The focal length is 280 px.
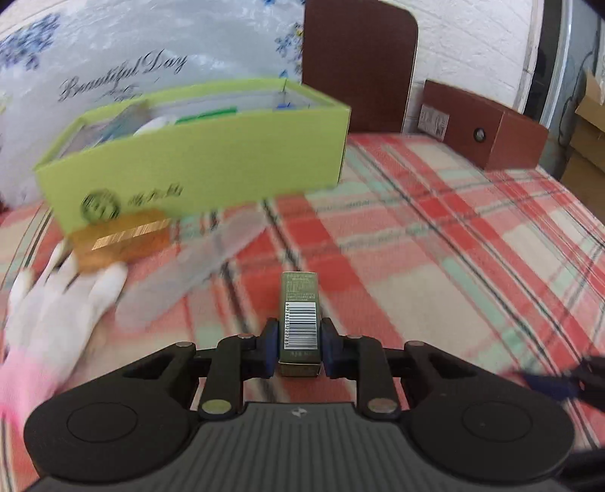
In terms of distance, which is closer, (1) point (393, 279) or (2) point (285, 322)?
(2) point (285, 322)

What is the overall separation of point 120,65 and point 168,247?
0.246 meters

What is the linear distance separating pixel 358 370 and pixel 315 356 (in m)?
0.051

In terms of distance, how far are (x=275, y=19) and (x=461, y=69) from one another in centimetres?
42.9

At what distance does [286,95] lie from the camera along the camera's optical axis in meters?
0.330

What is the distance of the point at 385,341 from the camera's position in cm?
16.9

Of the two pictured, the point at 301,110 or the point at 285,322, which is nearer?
the point at 285,322

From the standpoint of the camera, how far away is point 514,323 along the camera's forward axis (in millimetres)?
181

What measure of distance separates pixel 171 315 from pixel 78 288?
76mm

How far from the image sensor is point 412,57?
0.363m

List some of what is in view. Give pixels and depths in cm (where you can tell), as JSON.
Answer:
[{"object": "white glove", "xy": [64, 303], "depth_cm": 14.2}, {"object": "gold carton", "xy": [121, 242], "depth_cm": 17.6}, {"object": "clear plastic case", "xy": [189, 276]}, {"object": "open lime-green box", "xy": [197, 167], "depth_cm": 20.8}, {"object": "small olive-green carton", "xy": [300, 314], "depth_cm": 14.3}]

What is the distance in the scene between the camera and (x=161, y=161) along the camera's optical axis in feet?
0.623

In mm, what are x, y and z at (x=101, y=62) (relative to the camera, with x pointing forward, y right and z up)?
(210, -235, 231)

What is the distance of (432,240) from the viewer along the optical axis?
0.813ft

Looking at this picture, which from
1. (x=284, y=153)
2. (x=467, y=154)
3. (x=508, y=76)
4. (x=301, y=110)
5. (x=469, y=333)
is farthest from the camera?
(x=508, y=76)

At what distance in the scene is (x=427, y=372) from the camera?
0.238ft

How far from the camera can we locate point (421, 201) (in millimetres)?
292

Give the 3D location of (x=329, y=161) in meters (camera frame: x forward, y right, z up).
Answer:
(0.260, 0.030, 0.092)
